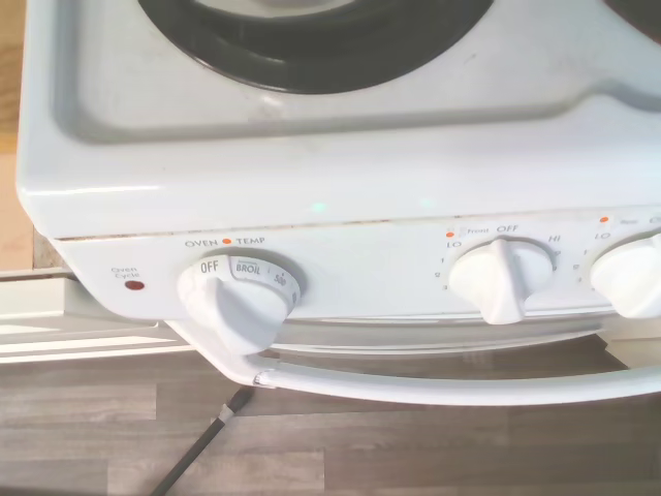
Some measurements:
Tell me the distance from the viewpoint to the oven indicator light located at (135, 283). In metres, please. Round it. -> 0.32 m.
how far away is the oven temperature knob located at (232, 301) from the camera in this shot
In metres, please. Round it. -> 0.29 m.
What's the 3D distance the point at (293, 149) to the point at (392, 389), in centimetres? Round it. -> 19 cm.
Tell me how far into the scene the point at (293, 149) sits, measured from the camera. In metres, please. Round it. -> 0.27 m.
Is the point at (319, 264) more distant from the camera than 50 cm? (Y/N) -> N.
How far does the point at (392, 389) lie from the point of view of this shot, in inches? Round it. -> 15 in.
